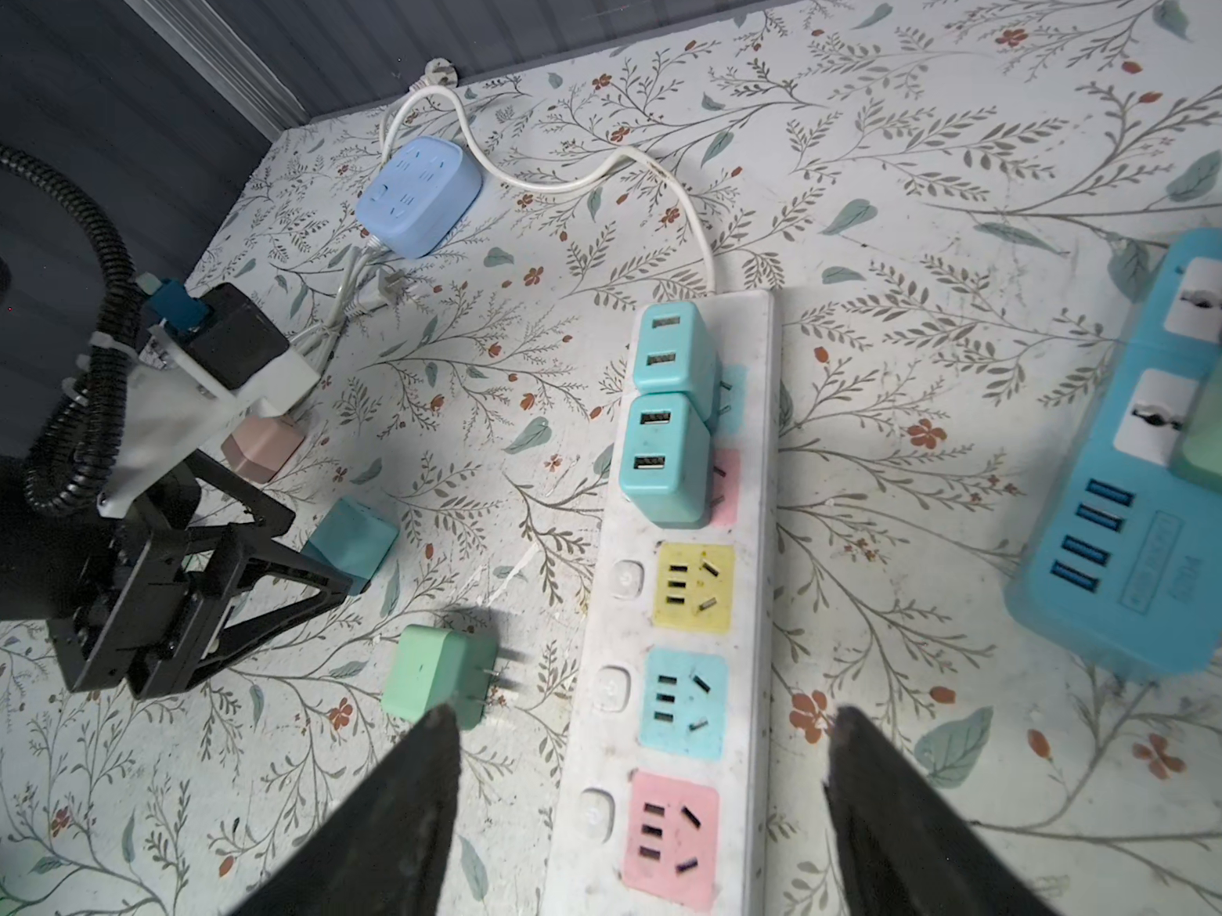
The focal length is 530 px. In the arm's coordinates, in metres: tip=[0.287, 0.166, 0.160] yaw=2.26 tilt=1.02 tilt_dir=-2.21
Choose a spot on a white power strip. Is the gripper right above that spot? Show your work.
White power strip: pixel (611, 627)
Where the gripper would land: (758, 740)
Gap right in the picture ≈ -0.058 m
Gap up in the picture ≈ 0.041 m
Picture right, in the arm's axes = (cos(yaw), sin(yaw)) = (cos(2.26), sin(2.26)) = (-0.636, 0.772)
Picture up, in the arm's axes = (-sin(yaw), cos(yaw)) = (-0.772, -0.636)
Move = gap right · picture right + gap up · picture up = -0.058 · (-0.636, 0.772) + 0.041 · (-0.772, -0.636) = (0.005, -0.071) m
Goal = tip + move = (0.287, 0.166) + (0.005, -0.071) = (0.292, 0.095) m
Length of the move = √(0.005² + (-0.071)²) = 0.071 m
Lined up (within 0.02 m)? 0.071 ≥ 0.02, so no
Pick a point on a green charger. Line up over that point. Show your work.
Green charger: pixel (437, 676)
Where the gripper would land: (758, 740)
Gap right in the picture ≈ -0.151 m
Gap up in the picture ≈ 0.027 m
Picture right, in the arm's axes = (cos(yaw), sin(yaw)) = (cos(2.26), sin(2.26)) = (-0.636, 0.772)
Picture up, in the arm's axes = (-sin(yaw), cos(yaw)) = (-0.772, -0.636)
Move = gap right · picture right + gap up · picture up = -0.151 · (-0.636, 0.772) + 0.027 · (-0.772, -0.636) = (0.075, -0.134) m
Goal = tip + move = (0.287, 0.166) + (0.075, -0.134) = (0.362, 0.032) m
Length of the move = √(0.075² + (-0.134)²) = 0.154 m
Lined up to begin with (within 0.02 m)? 0.154 ≥ 0.02, so no
